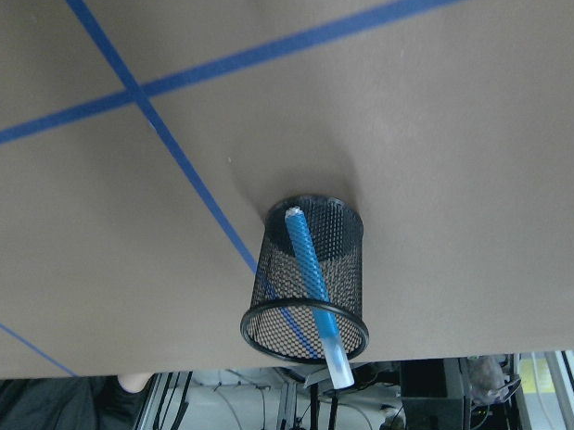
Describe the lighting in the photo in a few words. Dim, with soft shadows
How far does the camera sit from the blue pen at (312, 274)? Somewhere near 0.284 m.
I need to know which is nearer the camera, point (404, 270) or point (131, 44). Point (131, 44), it seems.
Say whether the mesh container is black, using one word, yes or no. Yes
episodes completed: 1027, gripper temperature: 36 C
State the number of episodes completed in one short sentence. 1027 episodes have been completed.
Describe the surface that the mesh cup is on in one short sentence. It is a plain, light greyish surface with blue lines across it.
